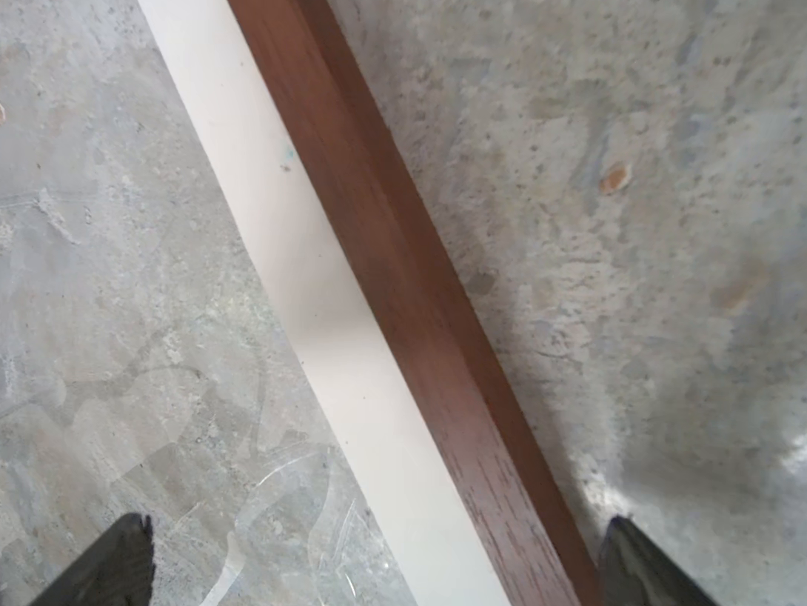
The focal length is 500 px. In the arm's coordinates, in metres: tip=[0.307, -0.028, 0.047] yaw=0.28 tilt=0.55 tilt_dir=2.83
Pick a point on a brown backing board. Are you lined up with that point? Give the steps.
Brown backing board: at (416, 269)
Where the gripper would land: (429, 466)
Gap right in the image ≈ -0.003 m
Gap up in the image ≈ 0.045 m
Image right, in the arm's axes = (cos(yaw), sin(yaw)) = (cos(0.28), sin(0.28)) = (0.961, 0.276)
Image up, in the arm's axes = (-sin(yaw), cos(yaw)) = (-0.276, 0.961)
Move = gap right * image right + gap up * image up = -0.003 * (0.961, 0.276) + 0.045 * (-0.276, 0.961) = (-0.015, 0.042) m
Target = tip + move = (0.307, -0.028) + (-0.015, 0.042) = (0.292, 0.014) m
Length of the move = sqrt((-0.015)^2 + 0.042^2) = 0.045 m
Lined up (within 0.02 m)? 0.045 >= 0.02, so no
